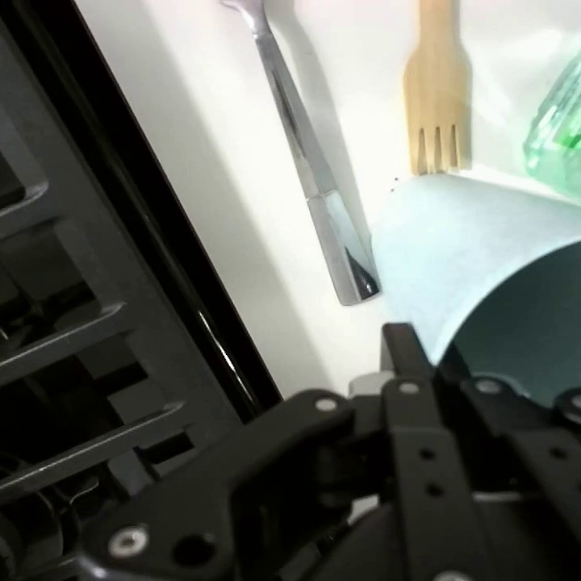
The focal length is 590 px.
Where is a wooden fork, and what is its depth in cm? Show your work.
Position in the image: (439, 96)
Edges: (402, 87), (470, 87)
Span in the image = 470 - 402 = 68 px
Physical span ~ 2.9 cm
Depth = focal length * physical span / span in the image = 590 * 2.9 / 68 = 25.2 cm
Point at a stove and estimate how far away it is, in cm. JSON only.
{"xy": [144, 193], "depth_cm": 24.6}
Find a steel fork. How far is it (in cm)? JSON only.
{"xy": [298, 137], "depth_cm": 24.0}
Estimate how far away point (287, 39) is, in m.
0.23
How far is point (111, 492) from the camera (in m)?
0.34
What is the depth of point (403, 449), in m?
0.10
